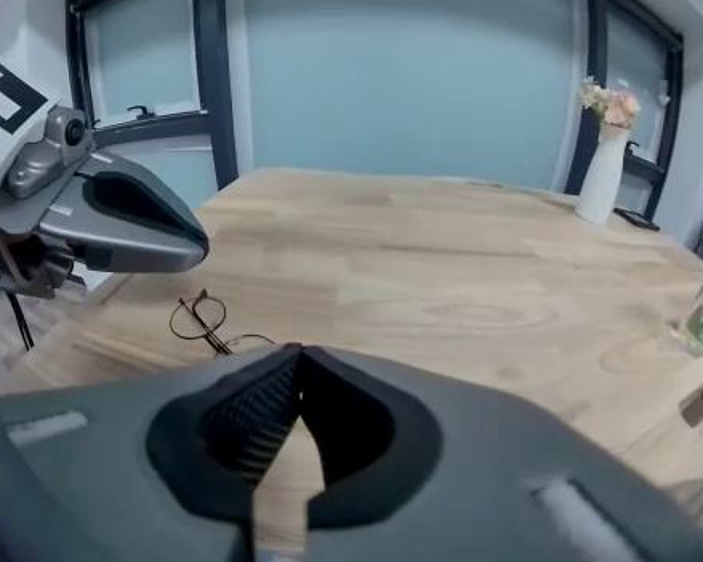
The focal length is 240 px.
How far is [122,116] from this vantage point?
0.661 m

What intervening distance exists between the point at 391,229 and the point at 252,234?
0.716 ft

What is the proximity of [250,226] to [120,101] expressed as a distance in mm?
1215

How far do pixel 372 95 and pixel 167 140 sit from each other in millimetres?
935

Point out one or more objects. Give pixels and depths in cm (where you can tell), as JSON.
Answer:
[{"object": "pale wooden table", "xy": [453, 248], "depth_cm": 35.4}, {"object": "thin dark wire-rimmed glasses", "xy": [199, 321]}]

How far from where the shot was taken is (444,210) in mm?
467

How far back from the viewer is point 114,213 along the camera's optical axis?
0.331ft

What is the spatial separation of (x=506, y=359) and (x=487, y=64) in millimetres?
1084

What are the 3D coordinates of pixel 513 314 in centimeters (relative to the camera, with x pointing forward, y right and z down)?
(25.7, 17.7, 4.2)

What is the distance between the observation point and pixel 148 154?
2.612ft

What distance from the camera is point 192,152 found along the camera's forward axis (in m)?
0.824

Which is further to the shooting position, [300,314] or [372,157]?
[372,157]

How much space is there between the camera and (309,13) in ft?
1.771

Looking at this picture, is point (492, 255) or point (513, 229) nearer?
point (492, 255)

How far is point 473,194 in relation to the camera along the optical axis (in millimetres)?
571

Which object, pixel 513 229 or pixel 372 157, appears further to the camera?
pixel 372 157

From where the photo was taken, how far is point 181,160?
842 millimetres

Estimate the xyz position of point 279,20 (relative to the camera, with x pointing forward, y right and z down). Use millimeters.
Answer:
(541, -211, -943)
